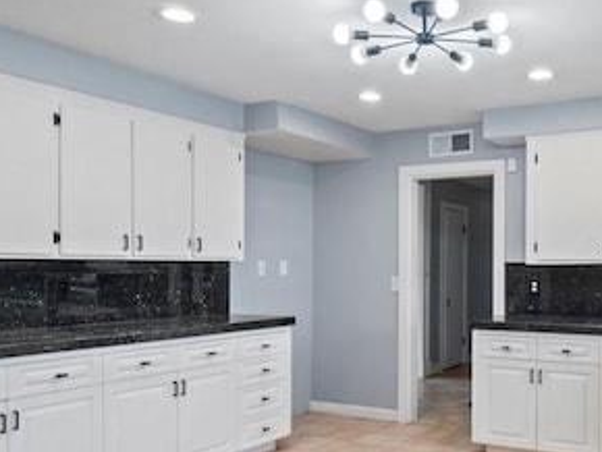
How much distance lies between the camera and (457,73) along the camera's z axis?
12.8ft

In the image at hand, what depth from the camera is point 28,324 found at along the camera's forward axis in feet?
13.0

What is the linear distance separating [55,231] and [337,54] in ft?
5.74

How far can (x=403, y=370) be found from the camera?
208 inches

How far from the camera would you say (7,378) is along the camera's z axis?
321 cm

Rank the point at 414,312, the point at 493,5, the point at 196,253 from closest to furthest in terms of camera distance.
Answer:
the point at 493,5
the point at 196,253
the point at 414,312

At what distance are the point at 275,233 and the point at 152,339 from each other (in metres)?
1.95

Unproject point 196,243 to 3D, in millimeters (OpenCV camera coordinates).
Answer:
(-636, 130, 4510)

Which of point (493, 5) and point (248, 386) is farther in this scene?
point (248, 386)

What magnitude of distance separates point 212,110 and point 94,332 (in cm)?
173

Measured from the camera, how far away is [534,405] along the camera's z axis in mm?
3952

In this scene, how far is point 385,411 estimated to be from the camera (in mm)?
5377

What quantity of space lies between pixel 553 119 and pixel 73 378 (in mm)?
3303

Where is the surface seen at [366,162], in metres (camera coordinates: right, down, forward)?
(0.58, -0.52, 5.65)

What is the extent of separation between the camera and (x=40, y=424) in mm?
3311

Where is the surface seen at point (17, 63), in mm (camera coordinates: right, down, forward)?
(-1350, -784, 3761)

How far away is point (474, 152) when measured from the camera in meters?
5.08

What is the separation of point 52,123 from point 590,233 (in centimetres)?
322

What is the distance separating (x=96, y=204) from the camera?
13.1 ft

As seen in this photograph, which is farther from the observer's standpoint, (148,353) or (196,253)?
(196,253)

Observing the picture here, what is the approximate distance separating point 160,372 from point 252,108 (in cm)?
200

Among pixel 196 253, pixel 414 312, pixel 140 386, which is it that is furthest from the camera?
pixel 414 312
